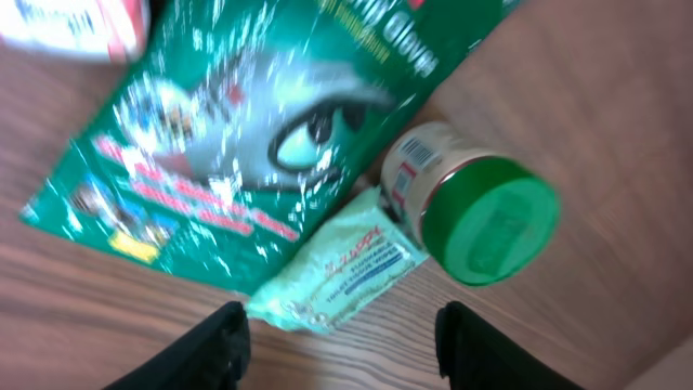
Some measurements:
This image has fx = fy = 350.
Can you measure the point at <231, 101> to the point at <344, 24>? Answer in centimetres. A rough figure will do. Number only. 6
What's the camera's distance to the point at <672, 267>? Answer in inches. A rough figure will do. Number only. 17
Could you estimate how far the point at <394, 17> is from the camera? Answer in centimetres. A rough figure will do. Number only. 17
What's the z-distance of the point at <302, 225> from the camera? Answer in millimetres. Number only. 211
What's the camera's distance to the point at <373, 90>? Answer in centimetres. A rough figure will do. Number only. 19
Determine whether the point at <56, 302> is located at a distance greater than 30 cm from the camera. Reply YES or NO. NO.
